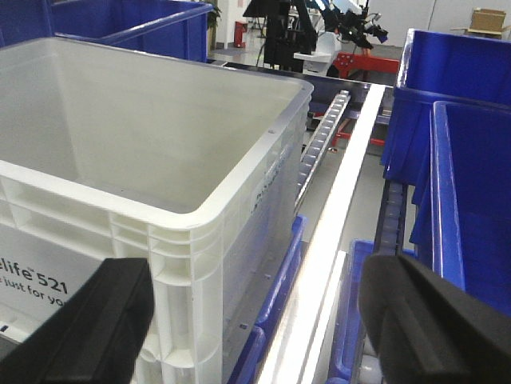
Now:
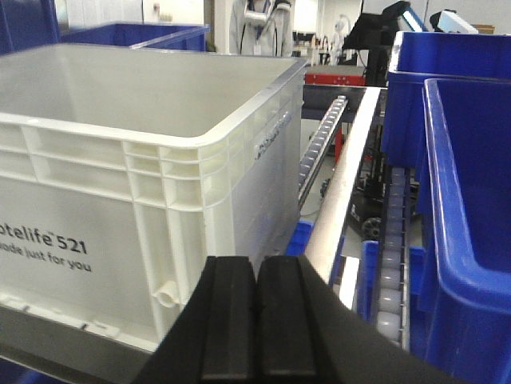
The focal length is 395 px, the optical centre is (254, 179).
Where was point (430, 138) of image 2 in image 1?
[435, 187]
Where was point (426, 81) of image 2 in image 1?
[435, 104]
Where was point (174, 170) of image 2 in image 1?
[163, 245]
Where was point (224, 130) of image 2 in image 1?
[220, 201]
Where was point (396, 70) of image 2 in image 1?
[404, 87]
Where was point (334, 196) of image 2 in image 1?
[328, 220]
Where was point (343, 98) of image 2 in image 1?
[346, 93]
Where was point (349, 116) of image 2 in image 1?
[350, 112]
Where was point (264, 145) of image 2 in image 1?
[262, 193]
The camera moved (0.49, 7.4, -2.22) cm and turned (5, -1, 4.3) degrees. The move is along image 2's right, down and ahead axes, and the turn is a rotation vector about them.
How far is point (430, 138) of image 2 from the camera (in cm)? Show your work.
Same point in image 1: (435, 187)
Lens distortion: small
Corrected for the turn = (435, 187) rotated by (-5, 1, -4.3) degrees = (446, 208)
Parallax in y = 208 - 138 = 70 px
Pixels from centre = 208 - 179 = 29 px
Depth = (focal length * move down - pixels from centre * move ahead) / parallax = (395 * 7.4 - 29 * (-2.22)) / 70 = (2923 - (-64.38)) / 70 = 2987.38 / 70 = 42.7 cm
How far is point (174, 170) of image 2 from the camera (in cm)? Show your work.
Same point in image 1: (163, 245)
Lens distortion: small
Corrected for the turn = (163, 245) rotated by (-5, 1, -4.3) degrees = (175, 287)
Parallax in y = 287 - 170 = 117 px
Pixels from centre = 287 - 179 = 108 px
Depth = (focal length * move down - pixels from centre * move ahead) / parallax = (395 * 7.4 - 108 * (-2.22)) / 117 = (2923 - (-239.76)) / 117 = 3162.76 / 117 = 27.0 cm
